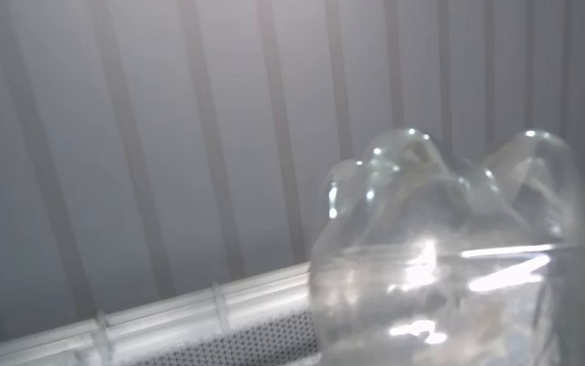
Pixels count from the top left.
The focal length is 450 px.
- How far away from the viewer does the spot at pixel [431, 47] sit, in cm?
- The depth is 43.7 centimeters.
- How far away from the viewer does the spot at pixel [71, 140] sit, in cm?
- The depth is 39.3 centimeters.
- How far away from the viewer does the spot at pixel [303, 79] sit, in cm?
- The depth is 41.7 centimeters.
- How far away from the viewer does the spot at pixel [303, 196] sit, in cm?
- The depth is 43.8 centimeters.
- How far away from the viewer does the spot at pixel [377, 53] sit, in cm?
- The depth is 42.7 centimeters.
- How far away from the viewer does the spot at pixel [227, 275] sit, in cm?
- The depth is 43.7 centimeters.
